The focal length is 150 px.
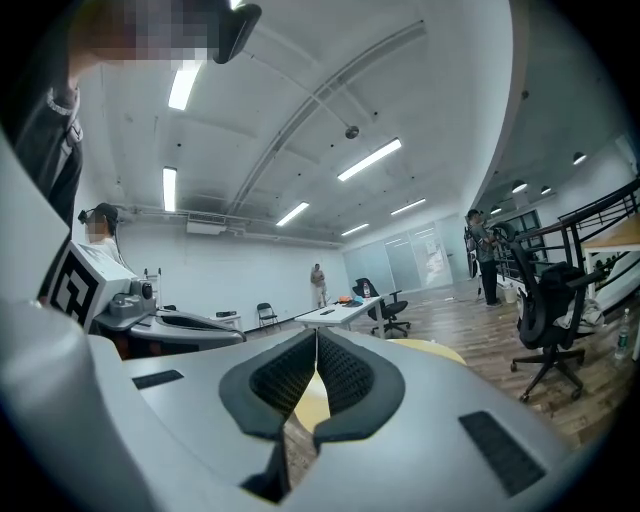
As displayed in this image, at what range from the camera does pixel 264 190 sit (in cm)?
369.8

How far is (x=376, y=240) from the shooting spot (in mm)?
6323

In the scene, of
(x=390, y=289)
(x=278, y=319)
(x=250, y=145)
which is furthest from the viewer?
(x=390, y=289)

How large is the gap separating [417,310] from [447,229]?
11.440ft

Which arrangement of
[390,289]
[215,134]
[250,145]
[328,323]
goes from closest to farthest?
[328,323] < [215,134] < [250,145] < [390,289]

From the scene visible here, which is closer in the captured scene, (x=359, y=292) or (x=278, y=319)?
(x=359, y=292)

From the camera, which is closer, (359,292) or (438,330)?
(438,330)

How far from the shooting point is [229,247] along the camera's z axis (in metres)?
4.088

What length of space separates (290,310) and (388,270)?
414.3 centimetres

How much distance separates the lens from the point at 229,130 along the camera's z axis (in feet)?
5.667

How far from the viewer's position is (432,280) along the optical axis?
470.4 cm

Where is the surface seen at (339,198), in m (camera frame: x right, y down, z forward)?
(0.699, -1.867, 4.894)

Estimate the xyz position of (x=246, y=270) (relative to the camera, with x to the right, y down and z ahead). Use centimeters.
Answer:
(-216.6, 49.7, 428.2)

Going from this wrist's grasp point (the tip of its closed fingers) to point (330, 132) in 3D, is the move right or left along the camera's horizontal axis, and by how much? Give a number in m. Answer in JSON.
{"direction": "right", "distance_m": 0.229}

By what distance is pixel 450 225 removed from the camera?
4326 mm

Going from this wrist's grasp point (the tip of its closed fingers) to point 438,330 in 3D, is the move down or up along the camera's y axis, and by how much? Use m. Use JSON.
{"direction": "down", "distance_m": 1.087}

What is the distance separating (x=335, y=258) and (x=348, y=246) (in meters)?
0.860

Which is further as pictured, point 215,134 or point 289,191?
point 289,191

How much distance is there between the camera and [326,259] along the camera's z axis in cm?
678.5

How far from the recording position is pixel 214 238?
3831 millimetres

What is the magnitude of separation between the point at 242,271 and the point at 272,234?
5.068 feet

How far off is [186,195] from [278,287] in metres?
3.688

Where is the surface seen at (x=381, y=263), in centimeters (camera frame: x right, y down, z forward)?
(265.7, 40.4, 612.6)

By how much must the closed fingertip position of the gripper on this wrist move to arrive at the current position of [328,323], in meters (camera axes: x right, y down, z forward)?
(0.091, 0.544, 1.123)

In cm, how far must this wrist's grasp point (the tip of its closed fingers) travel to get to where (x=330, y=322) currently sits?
121.9

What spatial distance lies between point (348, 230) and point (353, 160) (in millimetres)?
3805

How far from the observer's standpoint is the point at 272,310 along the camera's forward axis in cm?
440.8
